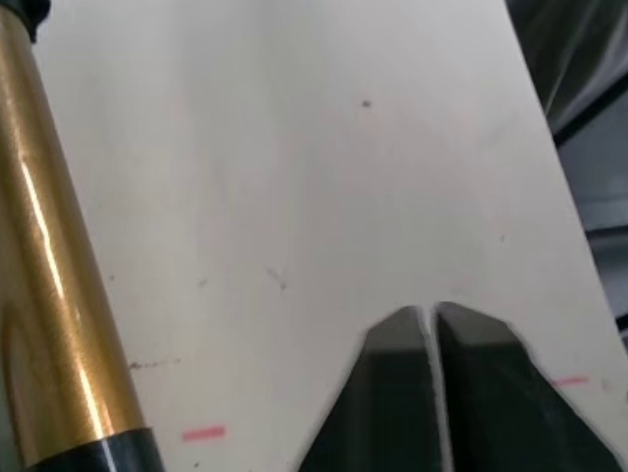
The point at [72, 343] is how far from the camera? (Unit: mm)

157 mm

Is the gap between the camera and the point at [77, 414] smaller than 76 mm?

no

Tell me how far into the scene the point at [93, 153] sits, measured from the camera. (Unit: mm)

210 mm

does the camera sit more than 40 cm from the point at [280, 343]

no

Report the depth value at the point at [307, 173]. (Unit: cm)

21.7 cm

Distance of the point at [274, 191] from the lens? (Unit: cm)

21.2 cm

